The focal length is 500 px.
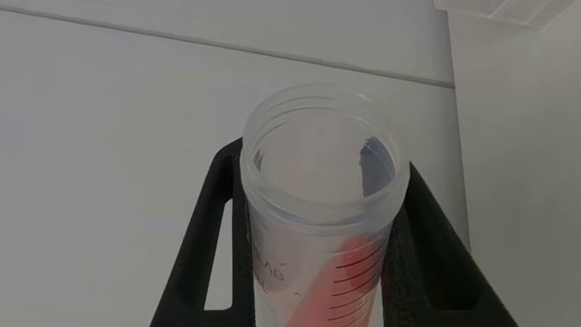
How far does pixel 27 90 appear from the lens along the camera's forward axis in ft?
1.129

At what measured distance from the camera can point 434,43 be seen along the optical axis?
1.450 ft

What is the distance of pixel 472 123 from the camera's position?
0.401 metres

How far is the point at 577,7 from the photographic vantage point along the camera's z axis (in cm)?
30.9

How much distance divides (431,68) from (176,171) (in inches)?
9.20

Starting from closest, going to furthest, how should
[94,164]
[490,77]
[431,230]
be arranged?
1. [431,230]
2. [94,164]
3. [490,77]

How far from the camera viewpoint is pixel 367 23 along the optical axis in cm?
43.3

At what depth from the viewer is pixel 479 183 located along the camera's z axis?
0.388 metres

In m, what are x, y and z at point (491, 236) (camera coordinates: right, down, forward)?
(0.148, 0.054, 0.372)

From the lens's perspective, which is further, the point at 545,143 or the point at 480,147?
the point at 480,147

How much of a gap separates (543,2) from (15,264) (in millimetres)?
360

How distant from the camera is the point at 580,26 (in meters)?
0.307

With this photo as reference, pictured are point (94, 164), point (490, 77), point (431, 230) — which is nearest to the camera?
point (431, 230)

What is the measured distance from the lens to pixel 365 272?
0.352 ft

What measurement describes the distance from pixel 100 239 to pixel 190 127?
101mm

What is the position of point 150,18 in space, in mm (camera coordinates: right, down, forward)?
(-110, -113, 385)

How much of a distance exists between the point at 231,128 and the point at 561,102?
220mm

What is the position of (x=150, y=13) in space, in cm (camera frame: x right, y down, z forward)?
(-11.0, -11.7, 38.7)

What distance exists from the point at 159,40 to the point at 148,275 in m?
0.181

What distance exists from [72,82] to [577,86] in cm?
33.6

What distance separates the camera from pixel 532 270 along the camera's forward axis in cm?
33.0

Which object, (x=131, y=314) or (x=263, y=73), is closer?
(x=131, y=314)

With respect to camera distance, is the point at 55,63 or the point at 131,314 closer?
the point at 131,314
